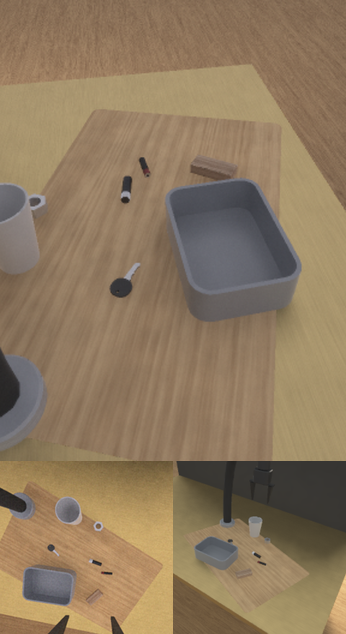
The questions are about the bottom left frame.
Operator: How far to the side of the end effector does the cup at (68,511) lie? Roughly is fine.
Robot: 10 cm to the left
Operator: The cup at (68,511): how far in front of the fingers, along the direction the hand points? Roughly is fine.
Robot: 28 cm
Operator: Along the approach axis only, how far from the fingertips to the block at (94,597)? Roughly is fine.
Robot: 29 cm
